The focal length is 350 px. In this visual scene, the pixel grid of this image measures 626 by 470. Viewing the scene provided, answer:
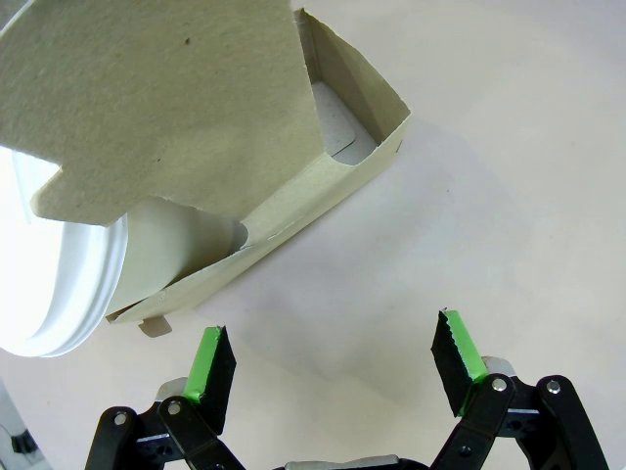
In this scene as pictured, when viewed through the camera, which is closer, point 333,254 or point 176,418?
point 176,418

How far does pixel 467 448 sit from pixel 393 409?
7.08 inches

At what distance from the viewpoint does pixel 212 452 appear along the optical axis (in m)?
0.075

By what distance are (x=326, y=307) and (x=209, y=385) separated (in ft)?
0.462

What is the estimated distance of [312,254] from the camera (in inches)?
9.52

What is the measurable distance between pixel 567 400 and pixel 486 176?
0.187 meters

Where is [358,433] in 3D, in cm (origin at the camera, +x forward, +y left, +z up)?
(23.0, -3.3, -14.0)

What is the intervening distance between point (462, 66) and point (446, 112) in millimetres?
45

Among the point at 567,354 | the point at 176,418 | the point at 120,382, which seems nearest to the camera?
the point at 176,418

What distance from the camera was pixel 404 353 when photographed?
0.752 feet

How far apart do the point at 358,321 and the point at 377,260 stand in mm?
43

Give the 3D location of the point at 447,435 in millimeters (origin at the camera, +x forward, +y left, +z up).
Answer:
(221, -99, -144)

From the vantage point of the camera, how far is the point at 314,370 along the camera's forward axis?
0.237 metres

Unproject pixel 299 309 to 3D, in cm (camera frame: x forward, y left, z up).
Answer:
(24.1, 0.9, -4.8)

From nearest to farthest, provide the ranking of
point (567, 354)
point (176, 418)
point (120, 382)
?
point (176, 418) < point (567, 354) < point (120, 382)

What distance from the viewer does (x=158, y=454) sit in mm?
87

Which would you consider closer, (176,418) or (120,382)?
(176,418)

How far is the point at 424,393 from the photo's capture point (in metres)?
0.225

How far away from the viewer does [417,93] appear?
0.238 meters

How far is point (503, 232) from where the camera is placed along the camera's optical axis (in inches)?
8.84

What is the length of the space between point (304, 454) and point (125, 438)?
194 mm

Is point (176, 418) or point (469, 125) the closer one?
point (176, 418)

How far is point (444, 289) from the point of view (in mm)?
228
